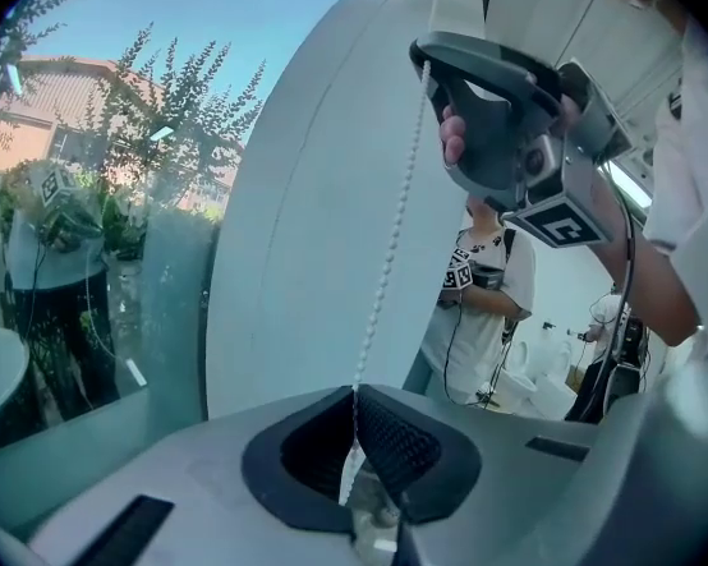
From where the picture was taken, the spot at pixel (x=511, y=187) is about 10.7 cm away.
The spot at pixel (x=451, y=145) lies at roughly 11.2 cm from the camera.
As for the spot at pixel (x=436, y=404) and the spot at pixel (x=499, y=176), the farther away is the spot at pixel (x=499, y=176).
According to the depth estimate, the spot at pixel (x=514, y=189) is 10.7 cm from the camera.
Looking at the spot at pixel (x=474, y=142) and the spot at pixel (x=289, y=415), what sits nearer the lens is the spot at pixel (x=289, y=415).
